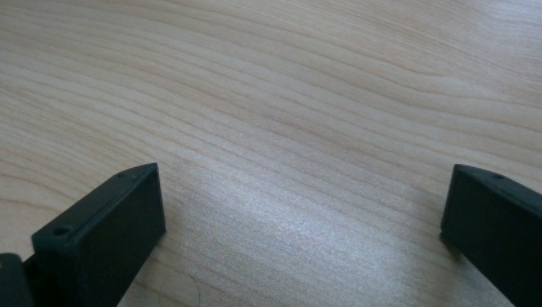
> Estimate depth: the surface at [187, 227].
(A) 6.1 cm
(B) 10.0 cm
B
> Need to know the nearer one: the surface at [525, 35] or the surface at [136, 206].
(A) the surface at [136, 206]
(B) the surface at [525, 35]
A
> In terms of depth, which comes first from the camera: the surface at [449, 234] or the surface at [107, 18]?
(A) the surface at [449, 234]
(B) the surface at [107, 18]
A
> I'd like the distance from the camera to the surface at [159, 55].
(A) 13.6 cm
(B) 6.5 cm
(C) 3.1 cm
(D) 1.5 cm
A
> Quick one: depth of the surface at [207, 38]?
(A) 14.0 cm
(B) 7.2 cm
A
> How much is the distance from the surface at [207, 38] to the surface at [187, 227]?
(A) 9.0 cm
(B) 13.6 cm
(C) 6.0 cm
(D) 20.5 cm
A
